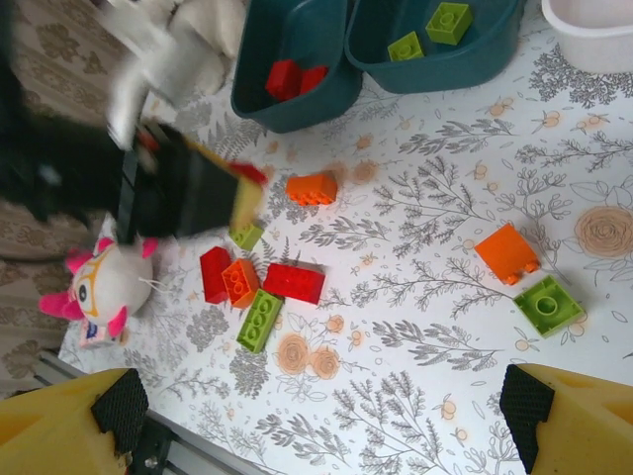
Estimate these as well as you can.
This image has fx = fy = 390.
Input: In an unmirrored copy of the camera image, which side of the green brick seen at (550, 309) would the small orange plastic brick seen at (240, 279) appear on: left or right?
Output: left
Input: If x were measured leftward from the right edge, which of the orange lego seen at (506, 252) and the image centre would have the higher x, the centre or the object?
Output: the centre
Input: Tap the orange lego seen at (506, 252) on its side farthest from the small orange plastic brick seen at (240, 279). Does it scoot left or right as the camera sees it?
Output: left
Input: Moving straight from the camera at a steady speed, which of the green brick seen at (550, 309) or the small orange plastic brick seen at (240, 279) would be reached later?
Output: the small orange plastic brick
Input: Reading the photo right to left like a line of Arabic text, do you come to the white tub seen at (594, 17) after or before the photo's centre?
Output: before
